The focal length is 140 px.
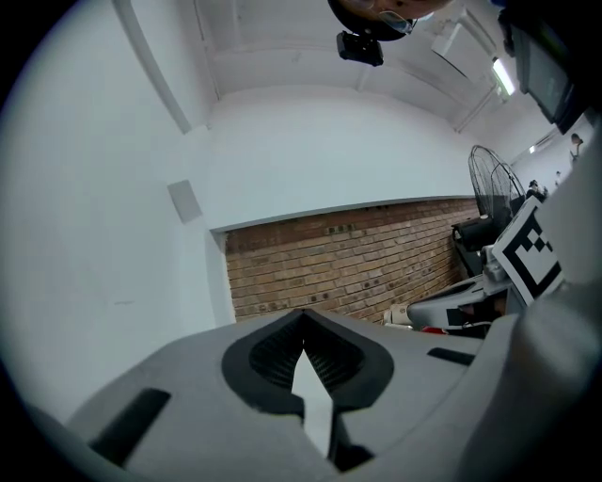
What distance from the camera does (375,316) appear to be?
0.823m

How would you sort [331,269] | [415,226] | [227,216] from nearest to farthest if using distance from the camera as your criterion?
1. [227,216]
2. [331,269]
3. [415,226]

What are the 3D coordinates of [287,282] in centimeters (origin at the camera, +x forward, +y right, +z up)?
(85.6, -8.5, -27.1)

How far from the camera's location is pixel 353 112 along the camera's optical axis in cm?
109.3

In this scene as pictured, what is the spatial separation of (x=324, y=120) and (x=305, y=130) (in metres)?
0.244

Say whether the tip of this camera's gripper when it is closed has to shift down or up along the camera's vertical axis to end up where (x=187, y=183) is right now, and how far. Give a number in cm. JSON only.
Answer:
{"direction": "up", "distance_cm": 34.7}

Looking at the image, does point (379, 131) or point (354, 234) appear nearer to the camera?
point (354, 234)

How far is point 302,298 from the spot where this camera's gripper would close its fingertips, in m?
0.792

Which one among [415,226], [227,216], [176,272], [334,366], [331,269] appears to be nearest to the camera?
[334,366]

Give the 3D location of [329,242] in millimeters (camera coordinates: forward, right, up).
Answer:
(932, 191, -20)

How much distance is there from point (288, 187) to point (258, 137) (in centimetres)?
52.5

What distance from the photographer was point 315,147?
3.027ft

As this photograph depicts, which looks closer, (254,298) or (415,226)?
(254,298)

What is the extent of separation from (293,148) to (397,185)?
81.4 centimetres

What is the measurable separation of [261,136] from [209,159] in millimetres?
427

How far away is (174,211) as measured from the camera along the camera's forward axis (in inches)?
24.93

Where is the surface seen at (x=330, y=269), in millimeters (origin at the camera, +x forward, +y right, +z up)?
(889, 191, -195)

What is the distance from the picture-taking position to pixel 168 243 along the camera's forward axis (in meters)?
0.565

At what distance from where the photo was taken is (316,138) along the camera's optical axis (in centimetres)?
94.5

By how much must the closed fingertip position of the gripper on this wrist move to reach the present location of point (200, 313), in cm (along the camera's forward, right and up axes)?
(48.4, -52.4, -32.7)

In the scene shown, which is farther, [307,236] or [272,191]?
[307,236]

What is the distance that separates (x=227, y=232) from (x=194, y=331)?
2.084 feet

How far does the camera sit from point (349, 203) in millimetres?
841

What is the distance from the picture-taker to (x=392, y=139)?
3.396 ft

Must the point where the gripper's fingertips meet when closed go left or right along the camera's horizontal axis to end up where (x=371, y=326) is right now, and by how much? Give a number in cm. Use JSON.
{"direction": "right", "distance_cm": 3.5}

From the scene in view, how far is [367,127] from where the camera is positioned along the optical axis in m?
1.040

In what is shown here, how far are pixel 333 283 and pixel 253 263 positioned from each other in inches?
20.74
